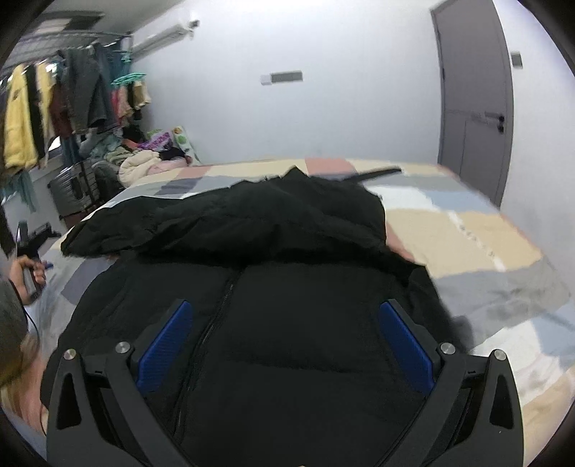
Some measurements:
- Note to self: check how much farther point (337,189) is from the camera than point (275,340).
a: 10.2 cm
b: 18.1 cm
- b
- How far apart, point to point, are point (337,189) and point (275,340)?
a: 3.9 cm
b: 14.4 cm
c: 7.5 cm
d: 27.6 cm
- d
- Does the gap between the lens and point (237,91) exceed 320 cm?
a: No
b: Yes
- a
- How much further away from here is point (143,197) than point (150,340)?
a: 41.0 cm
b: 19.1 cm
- a
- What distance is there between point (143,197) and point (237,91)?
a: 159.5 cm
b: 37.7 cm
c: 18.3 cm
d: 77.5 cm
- a
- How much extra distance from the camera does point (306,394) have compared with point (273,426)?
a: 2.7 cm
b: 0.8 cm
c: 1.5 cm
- a
